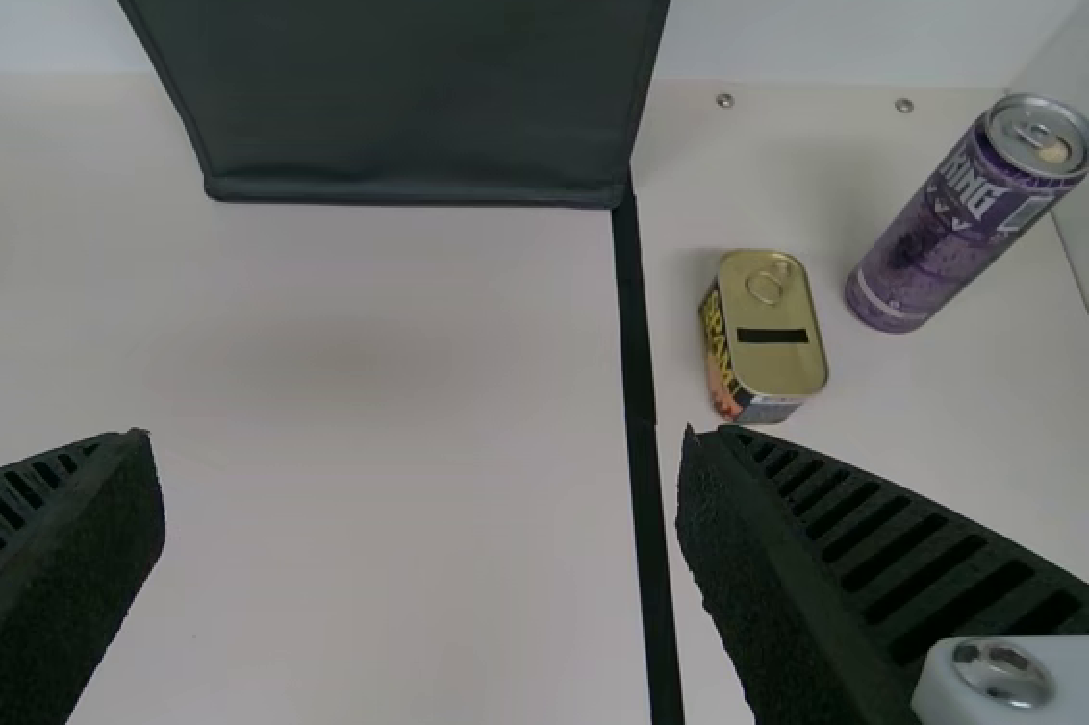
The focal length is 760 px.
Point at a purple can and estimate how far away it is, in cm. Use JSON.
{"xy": [1018, 160], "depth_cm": 36.8}
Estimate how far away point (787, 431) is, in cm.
47.3
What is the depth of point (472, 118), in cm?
47.3
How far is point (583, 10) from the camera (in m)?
0.402
